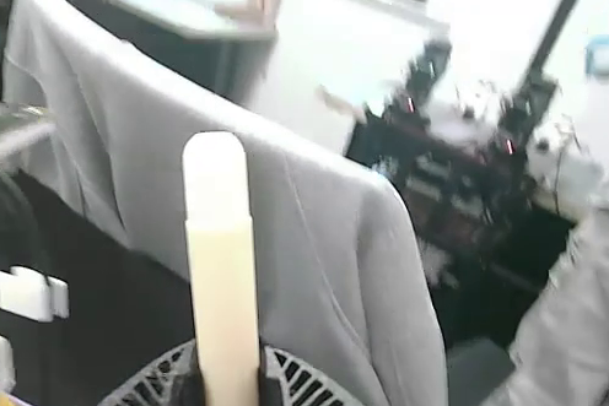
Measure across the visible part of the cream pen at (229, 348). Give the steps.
Physical size ~ 1.3 cm
Opposite edges: (196, 351), (257, 346)
Size in pixels = sqrt((257 - 196)**2 + (351 - 346)**2) = 61 px
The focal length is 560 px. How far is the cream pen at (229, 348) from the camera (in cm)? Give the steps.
Depth = focal length * physical size / size in pixels = 560 * 1.3 / 61 = 11.9 cm
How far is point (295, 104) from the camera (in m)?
2.187
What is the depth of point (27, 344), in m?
0.458
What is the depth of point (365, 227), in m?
0.439
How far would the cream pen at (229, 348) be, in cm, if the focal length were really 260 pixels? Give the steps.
Depth = focal length * physical size / size in pixels = 260 * 1.3 / 61 = 5.5 cm
